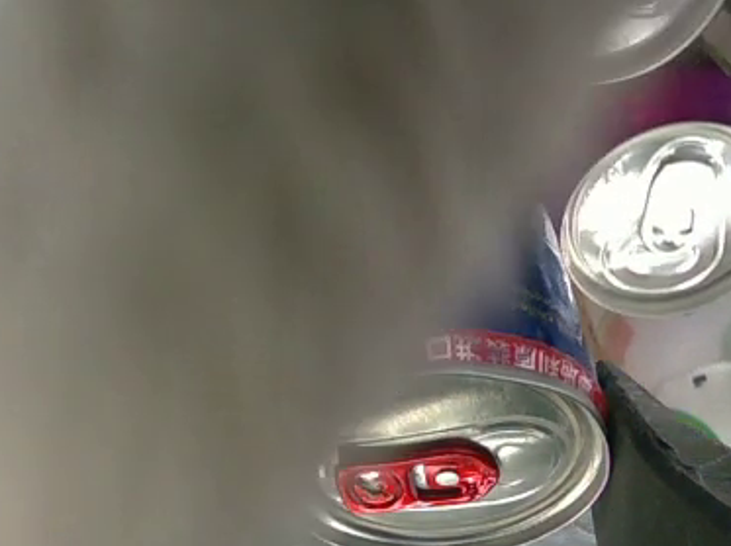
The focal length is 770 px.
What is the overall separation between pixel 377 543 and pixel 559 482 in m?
0.032

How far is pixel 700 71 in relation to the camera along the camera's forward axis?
6.45 inches

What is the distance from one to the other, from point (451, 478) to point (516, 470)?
0.011 meters

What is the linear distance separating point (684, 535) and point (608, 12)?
0.340ft

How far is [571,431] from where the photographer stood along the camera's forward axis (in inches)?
4.39

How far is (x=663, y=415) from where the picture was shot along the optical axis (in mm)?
109

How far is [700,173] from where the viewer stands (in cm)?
16.6

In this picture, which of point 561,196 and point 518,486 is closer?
point 518,486

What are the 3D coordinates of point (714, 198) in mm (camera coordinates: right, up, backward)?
(81, 17, -169)

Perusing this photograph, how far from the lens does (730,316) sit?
193 mm

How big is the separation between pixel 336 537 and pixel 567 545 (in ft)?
1.159

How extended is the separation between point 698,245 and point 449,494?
0.099m

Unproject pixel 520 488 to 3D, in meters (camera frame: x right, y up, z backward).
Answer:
(0.025, -0.034, -0.118)

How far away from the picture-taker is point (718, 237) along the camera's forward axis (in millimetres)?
175

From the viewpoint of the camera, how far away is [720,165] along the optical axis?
16.5 cm

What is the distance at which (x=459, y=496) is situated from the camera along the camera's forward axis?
11.6 cm

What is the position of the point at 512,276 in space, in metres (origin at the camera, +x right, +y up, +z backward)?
(0.023, -0.001, -0.120)

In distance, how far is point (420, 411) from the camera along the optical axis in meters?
0.110
